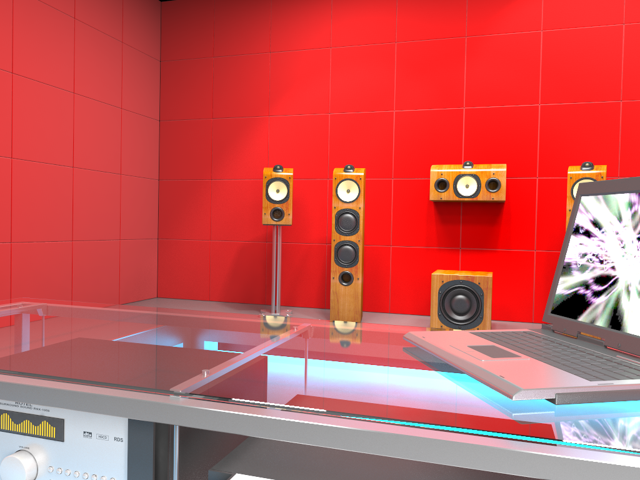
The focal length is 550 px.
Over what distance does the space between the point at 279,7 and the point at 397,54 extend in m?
1.03

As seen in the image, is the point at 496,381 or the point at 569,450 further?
the point at 496,381

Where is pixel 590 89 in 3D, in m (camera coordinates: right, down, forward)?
(1.80, -1.00, 3.69)

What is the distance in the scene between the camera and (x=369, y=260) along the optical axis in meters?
4.16

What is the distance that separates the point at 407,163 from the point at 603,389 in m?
3.52

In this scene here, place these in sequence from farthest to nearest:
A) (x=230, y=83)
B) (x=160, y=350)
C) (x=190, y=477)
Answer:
(x=230, y=83), (x=160, y=350), (x=190, y=477)

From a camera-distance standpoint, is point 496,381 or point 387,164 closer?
point 496,381

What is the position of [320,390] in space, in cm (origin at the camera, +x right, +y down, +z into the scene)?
(0, 18, 66)

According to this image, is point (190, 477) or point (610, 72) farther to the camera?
point (610, 72)

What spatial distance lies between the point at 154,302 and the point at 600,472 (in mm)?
4226

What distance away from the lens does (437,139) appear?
13.1ft

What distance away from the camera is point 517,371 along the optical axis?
27.3 inches

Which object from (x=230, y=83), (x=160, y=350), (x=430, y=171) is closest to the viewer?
(x=160, y=350)

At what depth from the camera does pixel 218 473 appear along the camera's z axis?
0.70 meters

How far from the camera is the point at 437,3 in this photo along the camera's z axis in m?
3.98

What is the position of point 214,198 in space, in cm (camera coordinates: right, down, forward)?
(-87, -34, 455)

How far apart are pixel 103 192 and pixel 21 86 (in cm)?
94

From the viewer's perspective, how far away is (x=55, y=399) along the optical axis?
2.29 ft

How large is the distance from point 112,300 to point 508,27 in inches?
137

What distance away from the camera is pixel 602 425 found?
562 mm

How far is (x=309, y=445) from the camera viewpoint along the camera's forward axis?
31.2 inches

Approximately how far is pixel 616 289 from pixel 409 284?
10.6 feet

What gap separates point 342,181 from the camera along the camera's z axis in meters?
3.64
